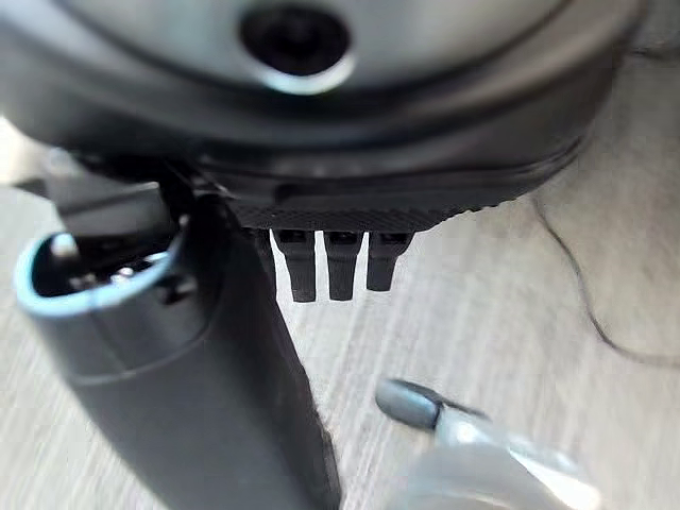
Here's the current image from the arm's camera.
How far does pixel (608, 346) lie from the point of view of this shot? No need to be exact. 22 inches, roughly.
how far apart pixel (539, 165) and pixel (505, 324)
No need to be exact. They're about 24 inches apart.
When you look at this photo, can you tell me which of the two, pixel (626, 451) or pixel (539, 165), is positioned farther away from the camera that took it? Pixel (626, 451) is the farther one.
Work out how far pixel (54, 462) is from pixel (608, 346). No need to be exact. About 40 inches.
